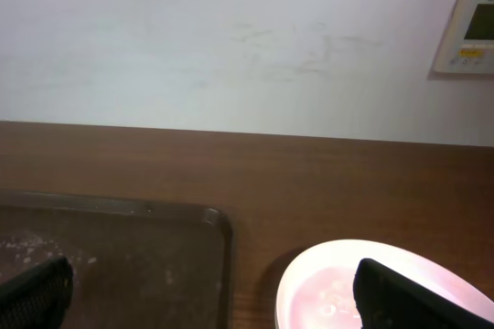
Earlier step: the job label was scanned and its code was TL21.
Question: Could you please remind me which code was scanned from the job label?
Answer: The code scanned from the job label was TL21.

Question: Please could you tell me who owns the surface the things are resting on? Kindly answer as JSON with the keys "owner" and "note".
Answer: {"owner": null, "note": "The photo cannot show who owns the surface."}

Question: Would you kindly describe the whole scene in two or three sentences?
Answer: A dark tray sits on the left of a brown surface, and a pale pink and white dish is on the right. Behind them is a light-coloured wall, with part of a pale device with a dark screen at the upper right. Two black gripper fingers reach in from the bottom corners.

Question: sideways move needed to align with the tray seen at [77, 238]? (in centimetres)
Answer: Left 15.7 cm

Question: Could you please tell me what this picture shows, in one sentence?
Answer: The picture shows a dark tray and a pale pink and white dish on a brown surface, with black gripper fingers at the bottom edge.

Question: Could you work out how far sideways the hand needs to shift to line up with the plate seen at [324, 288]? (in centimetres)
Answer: Right 10.6 cm

